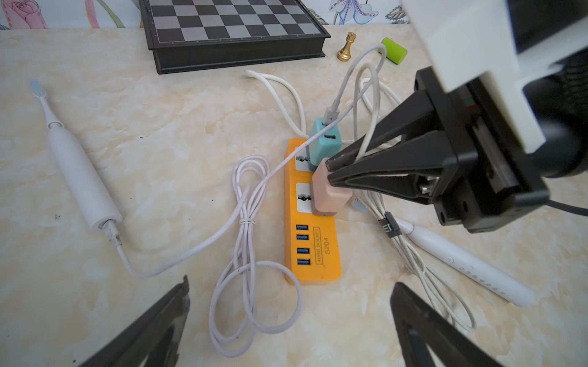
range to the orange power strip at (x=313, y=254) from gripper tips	10.2 centimeters
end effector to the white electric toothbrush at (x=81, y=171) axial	12.9 centimeters
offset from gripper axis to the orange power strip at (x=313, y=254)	right 2.1 centimeters, down 5.9 centimeters
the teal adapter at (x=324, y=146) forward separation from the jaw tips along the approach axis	13.6 centimeters
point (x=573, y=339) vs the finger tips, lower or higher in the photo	lower
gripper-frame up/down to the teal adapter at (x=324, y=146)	up 2.2 centimeters
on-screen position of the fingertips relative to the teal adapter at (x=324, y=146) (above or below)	below
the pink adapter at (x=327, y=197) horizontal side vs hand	right
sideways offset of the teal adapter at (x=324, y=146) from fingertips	right 3.3 centimeters
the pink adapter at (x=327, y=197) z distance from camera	18.4 centimeters
